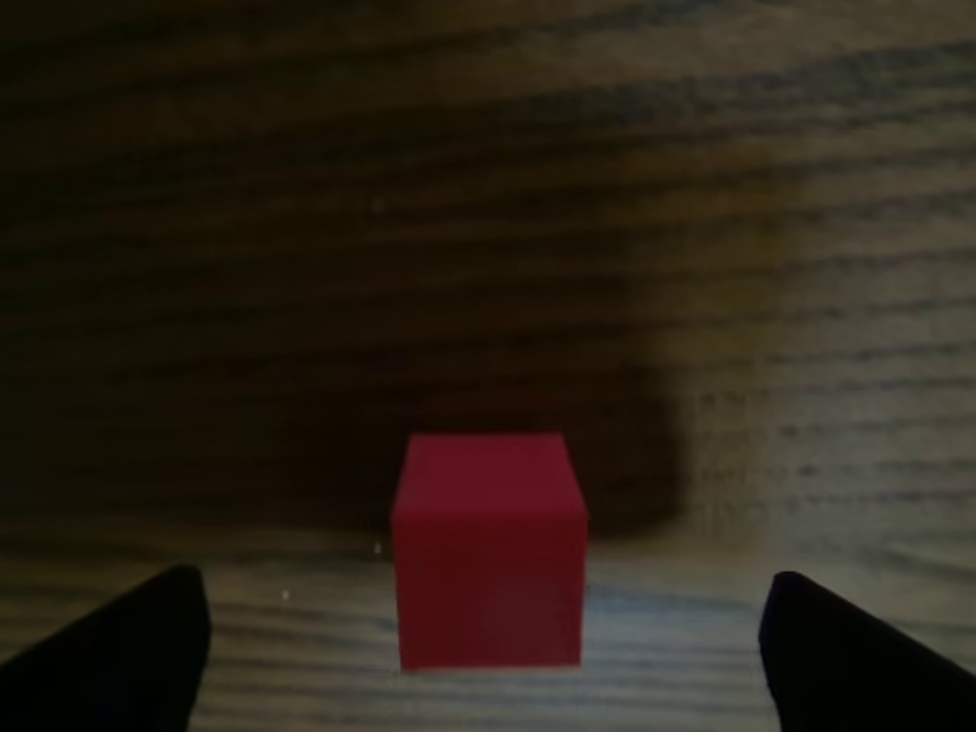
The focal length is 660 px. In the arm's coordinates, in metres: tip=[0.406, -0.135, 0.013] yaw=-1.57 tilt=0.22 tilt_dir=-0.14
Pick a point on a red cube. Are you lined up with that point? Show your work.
Red cube: pixel (486, 517)
Where the gripper would land: (478, 610)
Offset right in the image ≈ 0.000 m
Offset up in the image ≈ 0.019 m
Image right, in the arm's axes = (cos(yaw), sin(yaw)) = (cos(-1.57), sin(-1.57)) = (0.001, -1.000)
Image up, in the arm's axes = (-sin(yaw), cos(yaw)) = (1.000, 0.001)
Move = offset right × image right + offset up × image up = 0.000 × (0.001, -1.000) + 0.019 × (1.000, 0.001) = (0.019, 0.000) m
Goal = tip + move = (0.406, -0.135) + (0.019, 0.000) = (0.425, -0.135) m
Length of the move = √(0.019² + 0.000²) = 0.019 m
Lined up (within 0.02 m)? 0.019 < 0.02, so yes
